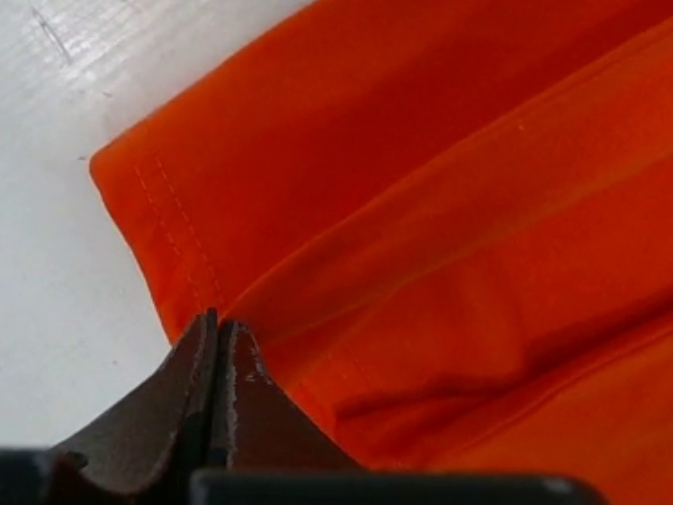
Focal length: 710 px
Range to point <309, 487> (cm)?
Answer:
3.3 cm
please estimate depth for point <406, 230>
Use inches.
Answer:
7.5 in
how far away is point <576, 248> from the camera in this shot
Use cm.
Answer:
21.4 cm
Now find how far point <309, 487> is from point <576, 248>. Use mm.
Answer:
194 mm
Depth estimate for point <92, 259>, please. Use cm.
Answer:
20.5 cm
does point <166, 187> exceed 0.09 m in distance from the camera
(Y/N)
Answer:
Y
